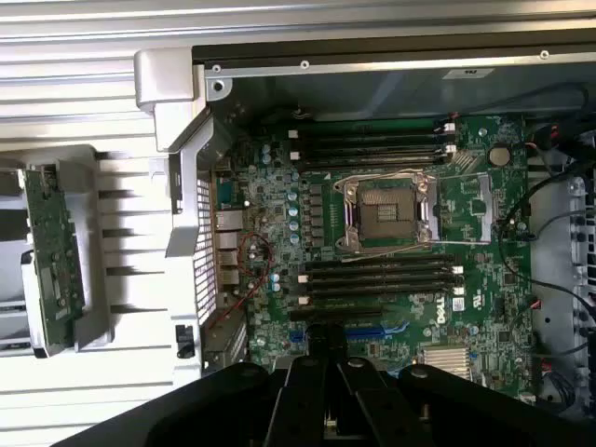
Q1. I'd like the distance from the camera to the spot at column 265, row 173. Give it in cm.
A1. 35.7 cm from the camera.

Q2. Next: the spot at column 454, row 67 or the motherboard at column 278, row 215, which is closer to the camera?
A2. That would be the spot at column 454, row 67.

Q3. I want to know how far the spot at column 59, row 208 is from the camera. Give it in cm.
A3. It's about 33.0 cm away.

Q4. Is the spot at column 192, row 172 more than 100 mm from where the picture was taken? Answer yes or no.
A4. Yes

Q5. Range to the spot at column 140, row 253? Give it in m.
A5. The depth is 0.376 m.

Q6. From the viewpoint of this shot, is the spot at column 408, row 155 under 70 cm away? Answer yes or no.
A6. Yes

